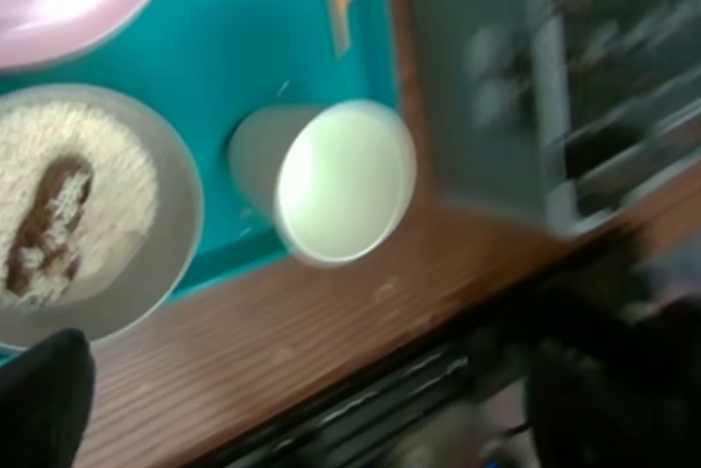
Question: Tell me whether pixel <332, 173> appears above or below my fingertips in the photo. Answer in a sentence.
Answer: In the photo, pixel <332, 173> is above the fingertips.

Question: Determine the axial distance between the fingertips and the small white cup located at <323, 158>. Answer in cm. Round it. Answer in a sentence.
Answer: The approach depth from the fingertips to the small white cup located at <323, 158> is about 17 cm.

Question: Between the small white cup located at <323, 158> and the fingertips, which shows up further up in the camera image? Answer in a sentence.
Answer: The small white cup located at <323, 158> is further up in the camera image.

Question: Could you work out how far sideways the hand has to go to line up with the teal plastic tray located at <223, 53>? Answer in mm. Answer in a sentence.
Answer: The side offset from the fingertips to the teal plastic tray located at <223, 53> works out to 50 mm to the left.

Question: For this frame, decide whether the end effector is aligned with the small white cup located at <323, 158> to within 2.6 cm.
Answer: No

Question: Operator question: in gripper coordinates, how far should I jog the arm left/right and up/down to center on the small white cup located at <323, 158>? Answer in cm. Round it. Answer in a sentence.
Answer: Move the gripper 1 cm to the right and 5 cm down.

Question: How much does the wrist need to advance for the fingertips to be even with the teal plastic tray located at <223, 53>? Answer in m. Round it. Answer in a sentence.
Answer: Ignoring sideways offset, the teal plastic tray located at <223, 53> is ahead of the fingertips along the approach axis by 0.24 m.

